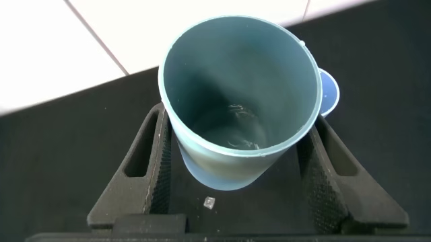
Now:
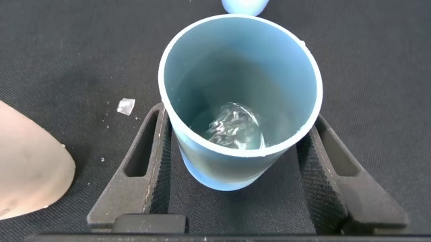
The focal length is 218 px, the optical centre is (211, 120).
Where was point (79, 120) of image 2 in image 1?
[184, 211]
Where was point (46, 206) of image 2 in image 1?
out of view
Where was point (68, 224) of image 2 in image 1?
out of view
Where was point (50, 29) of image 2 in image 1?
hidden
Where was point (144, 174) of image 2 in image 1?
on the gripper
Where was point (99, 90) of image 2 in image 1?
[195, 190]
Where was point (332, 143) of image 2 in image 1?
on the gripper
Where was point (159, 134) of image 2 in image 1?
on the gripper
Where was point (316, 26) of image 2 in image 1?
[352, 151]
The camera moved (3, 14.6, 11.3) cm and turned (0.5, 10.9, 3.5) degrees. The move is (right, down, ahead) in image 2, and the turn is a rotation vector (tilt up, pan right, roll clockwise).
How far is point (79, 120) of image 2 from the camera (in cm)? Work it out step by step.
Match in image 1: (184, 211)
Lens distortion: small
Corrected for the turn = (184, 211) rotated by (-0.5, -10.9, -3.5) degrees = (146, 220)
Disparity in y = 220 - 120 = 100 px
Pixels from centre = 220 - 120 = 100 px
Depth = (focal length × move down - pixels from centre × move ahead) / disparity = (218 × 14.6 - 100 × 11.3) / 100 = (3182.8 - 1130) / 100 = 2052.8 / 100 = 20.5 cm
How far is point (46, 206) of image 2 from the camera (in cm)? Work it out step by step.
Match in image 1: out of view, so can't triangulate
Estimated depth ≈ 16.9 cm
